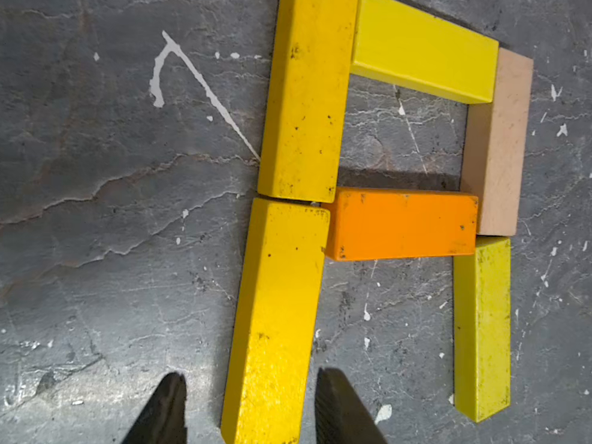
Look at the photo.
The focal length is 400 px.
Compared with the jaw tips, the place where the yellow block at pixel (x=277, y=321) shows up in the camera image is higher.
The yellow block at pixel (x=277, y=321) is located 6 centimetres from the end effector's fingertips.
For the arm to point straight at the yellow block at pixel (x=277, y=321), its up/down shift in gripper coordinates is 3 centimetres down.
